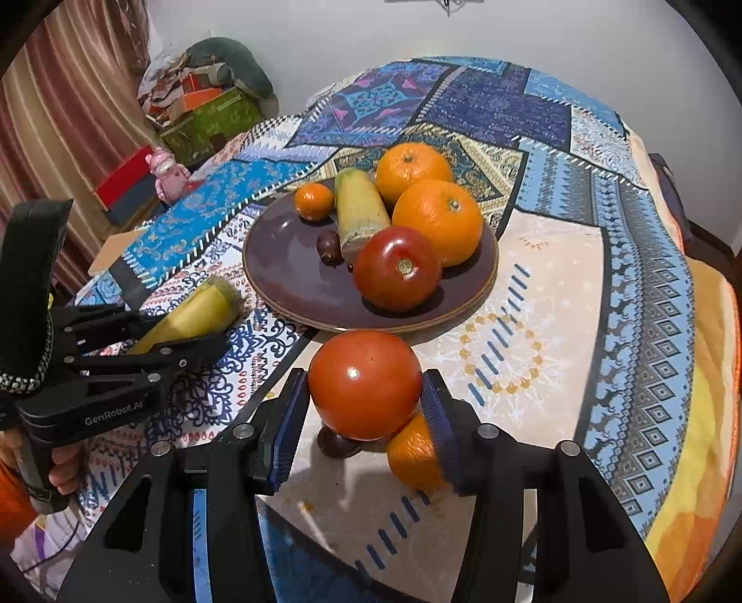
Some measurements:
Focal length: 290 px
(1) In a horizontally mirrored copy of this shot, the banana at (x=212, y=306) sits on which side of the small orange at (x=436, y=208), right or left?
(A) right (B) left
Solution: A
(2) To stop the banana from being pushed sideways into the tomato at (x=398, y=269), which side of the banana should a stopper go on, left or right, as the camera sees it?
(A) left (B) right
Solution: B
(3) Turn the image a quarter turn counterclockwise. Which of the banana or the small orange at (x=436, y=208) would then be further left?
(A) the banana (B) the small orange
Solution: B
(4) When handing tools across in bottom-to-top image order, which of the small orange at (x=436, y=208) or the banana passes over first?
(A) the banana (B) the small orange
Solution: A
